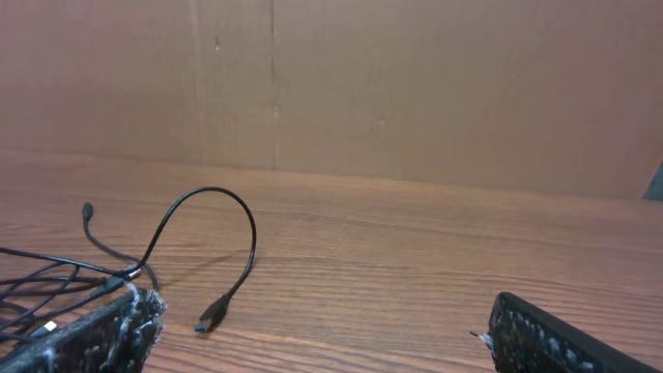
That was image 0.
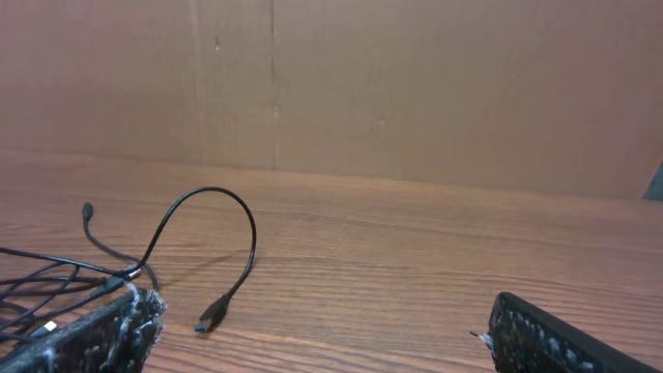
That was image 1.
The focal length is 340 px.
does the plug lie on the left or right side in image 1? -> left
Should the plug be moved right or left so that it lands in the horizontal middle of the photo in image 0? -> right
